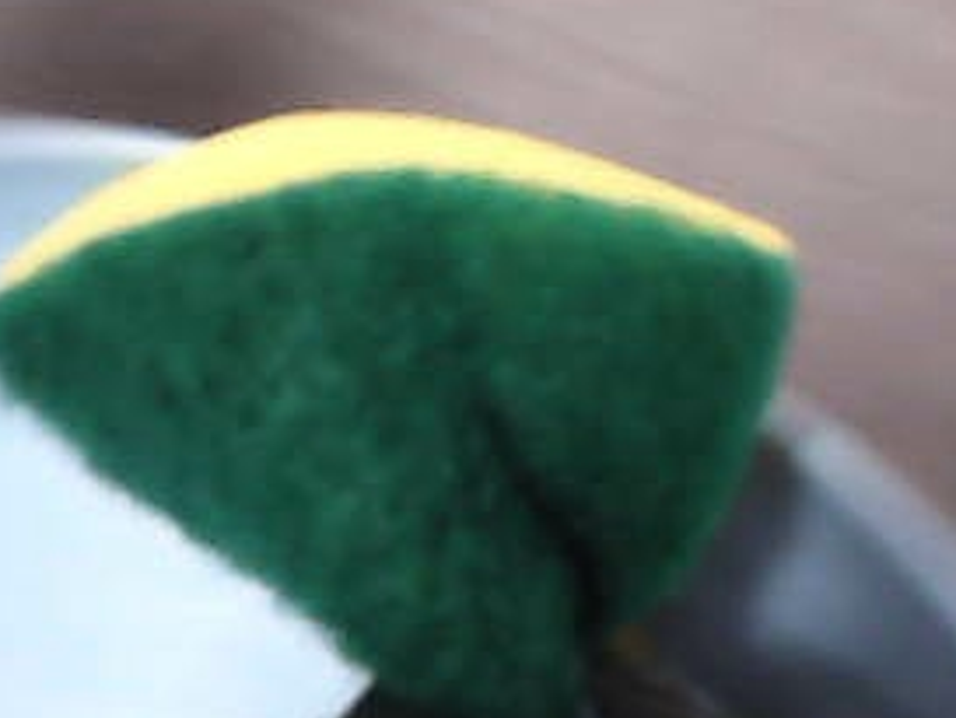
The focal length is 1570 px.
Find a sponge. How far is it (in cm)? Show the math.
Pixel: (432, 369)
Opposite edges: (177, 156), (699, 546)
Size in the image = √((699 − 177)² + (546 − 156)²) = 652 px
Real size ≈ 5.0 cm
Distance = focal length × real size ÷ size in the image = 1570 × 5.0 ÷ 652 = 12.0 cm
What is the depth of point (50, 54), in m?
0.317
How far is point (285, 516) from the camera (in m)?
0.110
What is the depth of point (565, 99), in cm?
31.0
